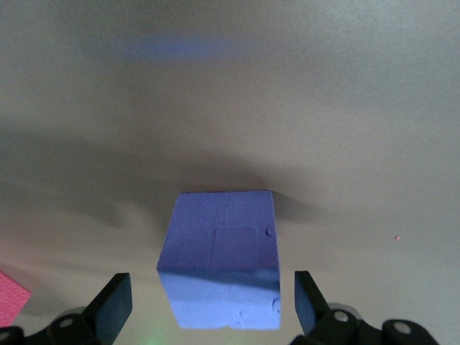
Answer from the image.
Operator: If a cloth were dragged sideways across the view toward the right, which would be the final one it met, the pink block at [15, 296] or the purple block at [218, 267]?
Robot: The purple block.
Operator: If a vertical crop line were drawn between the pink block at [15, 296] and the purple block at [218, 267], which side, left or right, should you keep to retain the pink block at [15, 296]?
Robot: Left.
